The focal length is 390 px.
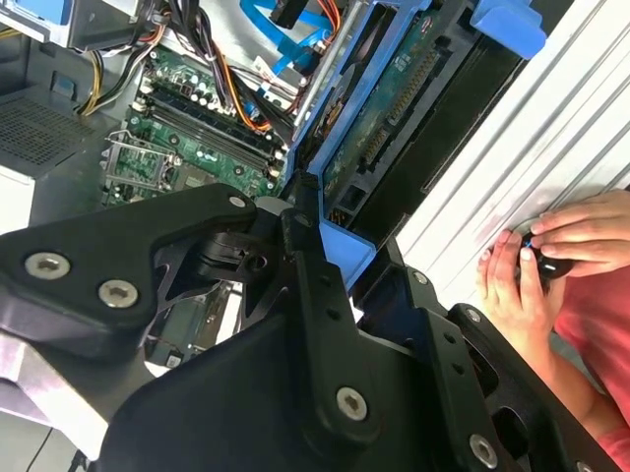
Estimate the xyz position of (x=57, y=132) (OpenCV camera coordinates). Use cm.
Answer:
(-23.2, -9.3, 35.1)

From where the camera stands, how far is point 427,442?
70 mm

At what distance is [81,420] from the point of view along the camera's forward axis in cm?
6.0

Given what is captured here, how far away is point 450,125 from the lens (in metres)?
0.111

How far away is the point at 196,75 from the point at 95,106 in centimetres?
11.0

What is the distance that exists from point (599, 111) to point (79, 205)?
561 mm

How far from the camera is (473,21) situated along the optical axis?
0.097 metres

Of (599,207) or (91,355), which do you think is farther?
(599,207)

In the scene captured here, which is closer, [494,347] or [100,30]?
[494,347]

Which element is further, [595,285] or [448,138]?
[595,285]

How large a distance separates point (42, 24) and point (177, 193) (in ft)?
0.719

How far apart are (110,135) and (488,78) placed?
0.387 m

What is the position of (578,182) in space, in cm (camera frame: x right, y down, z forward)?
(31.4, -6.1, 45.8)

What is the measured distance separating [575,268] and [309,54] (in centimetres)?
42.8

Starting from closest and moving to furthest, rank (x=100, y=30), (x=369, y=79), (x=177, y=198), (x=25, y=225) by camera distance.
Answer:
(x=177, y=198), (x=369, y=79), (x=100, y=30), (x=25, y=225)

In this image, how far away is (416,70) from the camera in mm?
108

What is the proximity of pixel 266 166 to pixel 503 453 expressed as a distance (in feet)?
1.251

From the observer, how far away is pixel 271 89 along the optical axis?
0.349 m

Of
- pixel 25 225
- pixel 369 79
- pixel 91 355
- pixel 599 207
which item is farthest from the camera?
pixel 599 207

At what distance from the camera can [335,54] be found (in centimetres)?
25.2

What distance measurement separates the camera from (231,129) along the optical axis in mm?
400

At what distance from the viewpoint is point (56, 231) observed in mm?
71

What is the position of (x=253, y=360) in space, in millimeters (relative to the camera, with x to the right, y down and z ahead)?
(-11, 23, 71)
